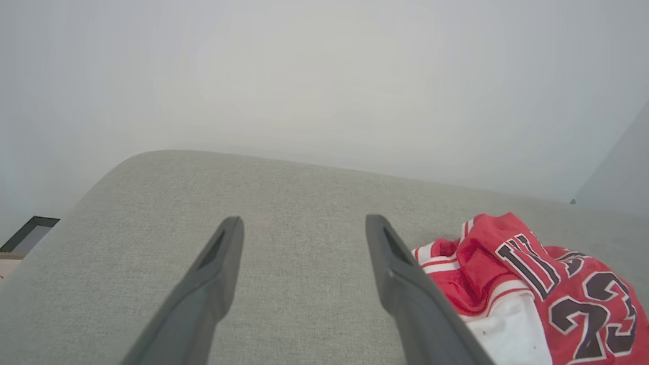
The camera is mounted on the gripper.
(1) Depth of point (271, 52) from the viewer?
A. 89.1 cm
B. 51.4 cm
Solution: B
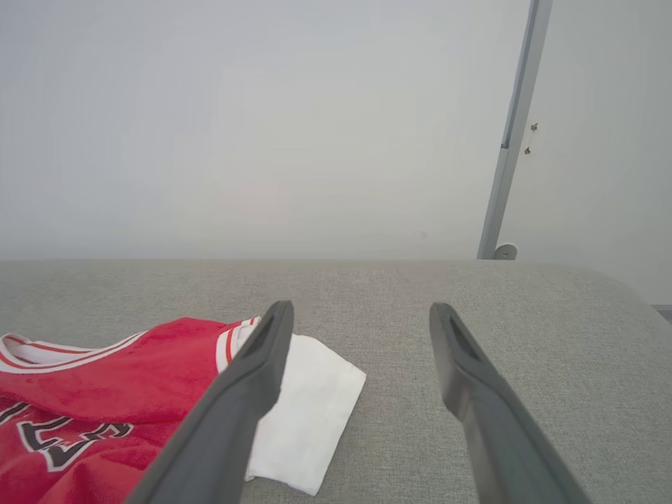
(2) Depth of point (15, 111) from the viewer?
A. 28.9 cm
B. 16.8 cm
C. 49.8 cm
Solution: C
